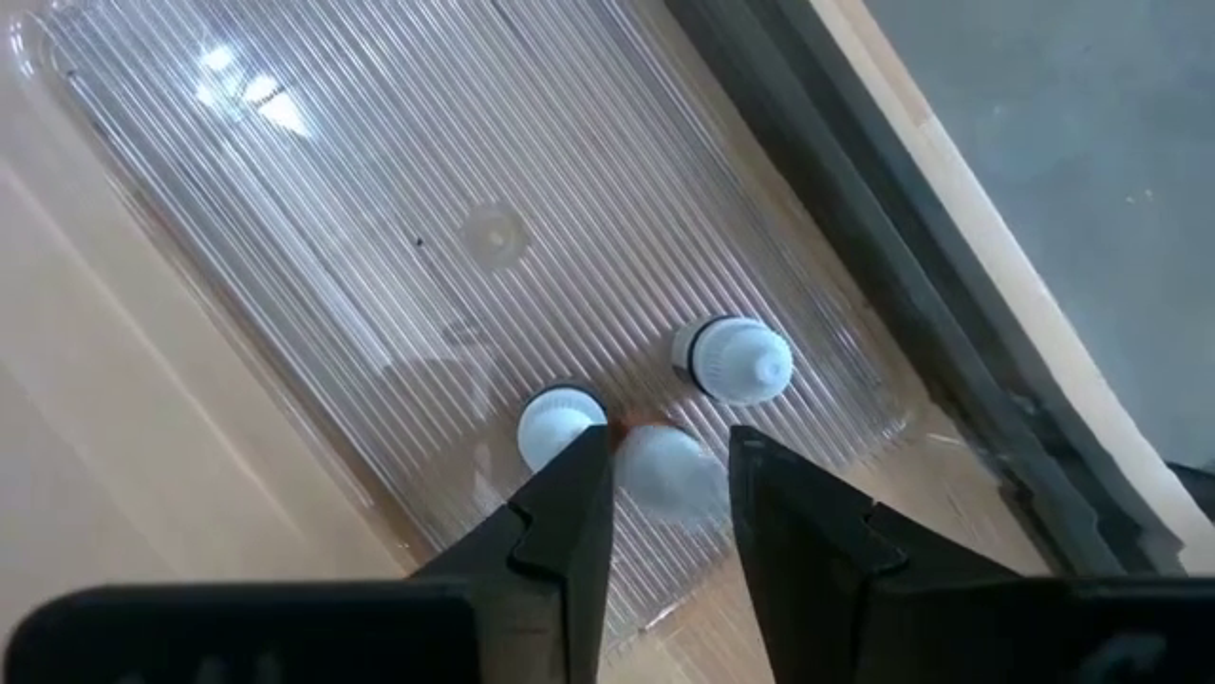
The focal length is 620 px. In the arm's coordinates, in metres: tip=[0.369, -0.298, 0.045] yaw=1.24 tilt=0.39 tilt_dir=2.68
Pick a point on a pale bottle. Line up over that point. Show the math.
Pale bottle: at (663, 468)
Spot straight below the gripper: (646, 426)
Error right in the picture: about 0.003 m
Error up in the picture: about -0.009 m
Picture right, in the arm's axes = (cos(yaw), sin(yaw)) = (cos(1.24), sin(1.24)) = (0.325, 0.946)
Picture up, in the arm's axes = (-sin(yaw), cos(yaw)) = (-0.946, 0.325)
Move = error right * picture right + error up * picture up = 0.003 * (0.325, 0.946) + (-0.009) * (-0.946, 0.325) = (0.009, 0.000) m
Goal = tip + move = (0.369, -0.298) + (0.009, 0.000) = (0.378, -0.298) m
Distance to move = sqrt(0.009^2 + 0.000^2) = 0.009 m
Lined up already (within 0.02 m)? 0.009 < 0.02, so yes
